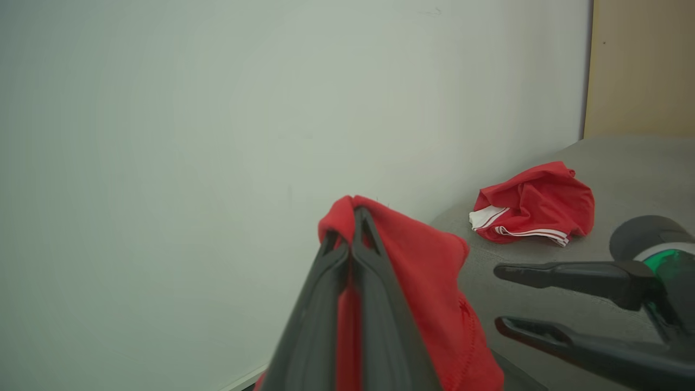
The spot at pixel (629,210) is at a depth of 49.5 centimetres.
Taking depth into account, the spot at pixel (630,294) and the spot at pixel (520,330) are 8.5 centimetres apart.
Measured point to point, the spot at pixel (342,52) and the spot at pixel (187,57) are 32.1 centimetres apart.
